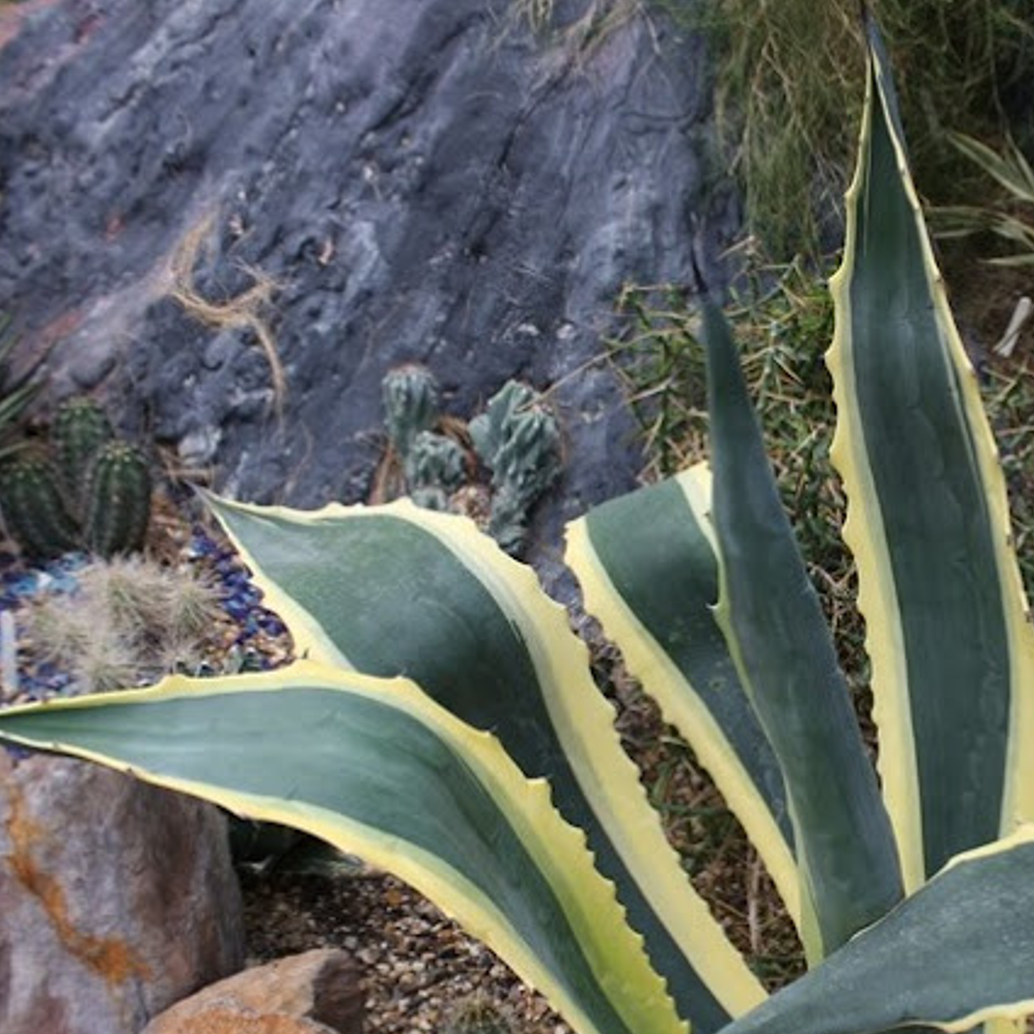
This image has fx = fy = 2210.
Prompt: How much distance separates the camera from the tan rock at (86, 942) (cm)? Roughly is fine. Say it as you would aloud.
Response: Two hundred thirty-nine centimetres

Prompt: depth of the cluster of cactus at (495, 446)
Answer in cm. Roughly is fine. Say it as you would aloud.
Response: Three hundred ten centimetres

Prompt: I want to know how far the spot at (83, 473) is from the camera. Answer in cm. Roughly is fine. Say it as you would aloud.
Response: Three hundred thirty-two centimetres

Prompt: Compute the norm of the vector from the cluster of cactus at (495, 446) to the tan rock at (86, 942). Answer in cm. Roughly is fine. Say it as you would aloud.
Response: Ninety-eight centimetres

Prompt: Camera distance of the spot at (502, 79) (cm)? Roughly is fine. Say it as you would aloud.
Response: Three hundred forty-three centimetres

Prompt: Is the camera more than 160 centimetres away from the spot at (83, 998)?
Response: Yes

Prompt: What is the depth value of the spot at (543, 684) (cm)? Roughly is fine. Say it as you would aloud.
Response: Two hundred one centimetres

